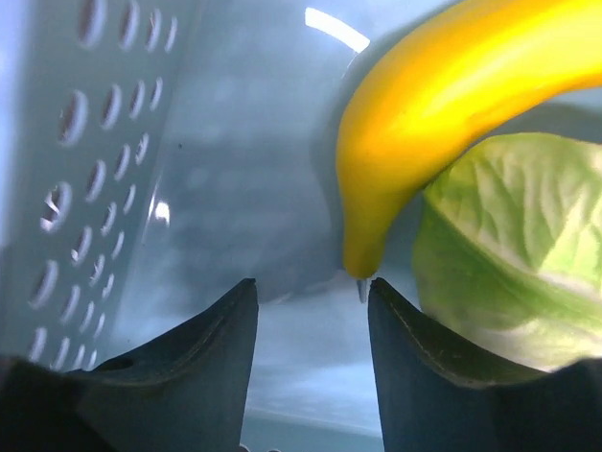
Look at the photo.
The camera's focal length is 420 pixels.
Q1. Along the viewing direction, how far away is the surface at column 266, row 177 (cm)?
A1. 14.1 centimetres

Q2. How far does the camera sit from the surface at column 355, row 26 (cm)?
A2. 12.4 centimetres

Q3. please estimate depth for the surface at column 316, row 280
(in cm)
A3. 15.9 centimetres

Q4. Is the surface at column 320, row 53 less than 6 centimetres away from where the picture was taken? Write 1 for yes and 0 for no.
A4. 0

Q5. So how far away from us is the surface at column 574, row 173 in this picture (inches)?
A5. 3.6 inches

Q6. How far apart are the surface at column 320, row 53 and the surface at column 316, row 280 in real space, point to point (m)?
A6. 0.080 metres

